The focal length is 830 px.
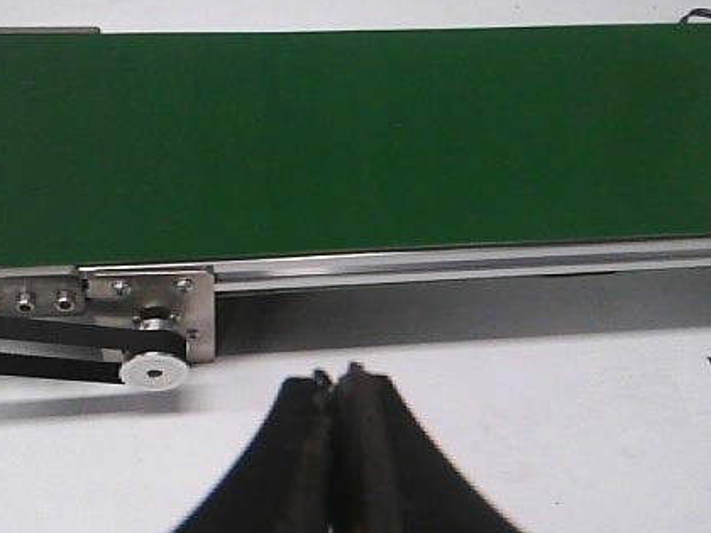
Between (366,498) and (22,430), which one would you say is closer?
(366,498)

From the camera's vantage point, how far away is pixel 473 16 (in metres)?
0.57

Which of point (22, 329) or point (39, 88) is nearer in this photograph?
point (22, 329)

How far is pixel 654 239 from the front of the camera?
0.36 m

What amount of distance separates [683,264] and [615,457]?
9.1 cm

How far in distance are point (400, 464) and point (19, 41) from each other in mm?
380

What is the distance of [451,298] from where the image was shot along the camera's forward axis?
1.380 feet

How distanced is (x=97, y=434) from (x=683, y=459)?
0.26 m

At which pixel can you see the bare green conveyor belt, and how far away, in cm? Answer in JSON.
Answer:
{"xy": [385, 126], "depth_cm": 39.0}

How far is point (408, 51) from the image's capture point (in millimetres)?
425

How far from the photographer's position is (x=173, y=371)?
13.43 inches

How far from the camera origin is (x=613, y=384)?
39.6 cm

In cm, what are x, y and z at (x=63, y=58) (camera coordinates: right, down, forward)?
(-14.3, -10.2, 40.1)

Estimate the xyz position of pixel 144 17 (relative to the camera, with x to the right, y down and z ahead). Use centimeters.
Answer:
(-13.8, -16.3, 53.8)

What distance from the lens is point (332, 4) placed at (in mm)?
566

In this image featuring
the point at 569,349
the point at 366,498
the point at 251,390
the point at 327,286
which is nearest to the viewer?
the point at 366,498

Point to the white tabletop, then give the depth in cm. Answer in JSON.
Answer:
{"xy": [554, 464], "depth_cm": 36.8}

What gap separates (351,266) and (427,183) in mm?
56

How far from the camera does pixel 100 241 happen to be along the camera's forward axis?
0.33 metres
